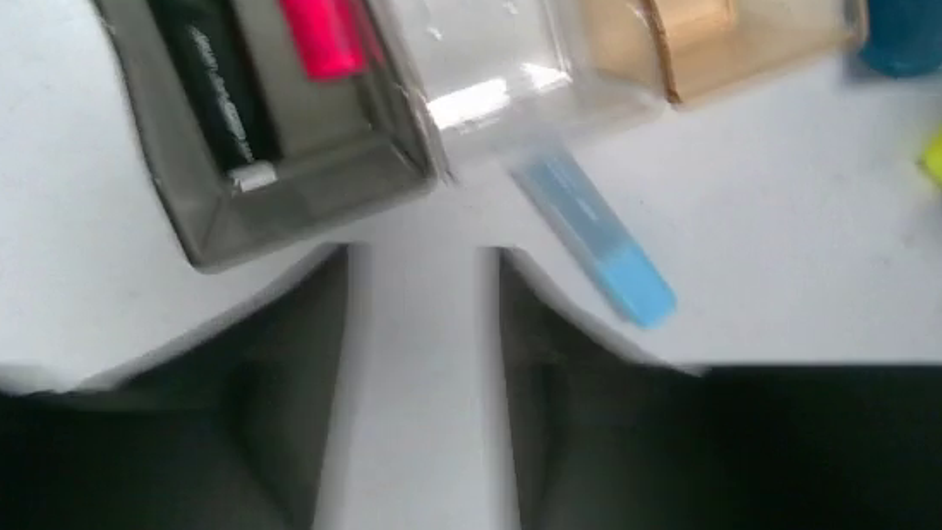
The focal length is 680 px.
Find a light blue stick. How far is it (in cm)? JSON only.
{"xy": [596, 234], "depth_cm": 29.1}
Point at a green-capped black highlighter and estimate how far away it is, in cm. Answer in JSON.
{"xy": [201, 42], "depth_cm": 22.9}
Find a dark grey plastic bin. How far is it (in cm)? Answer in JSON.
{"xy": [184, 204], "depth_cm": 21.4}
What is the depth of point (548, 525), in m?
0.08
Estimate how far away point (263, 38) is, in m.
0.25
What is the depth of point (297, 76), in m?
0.26
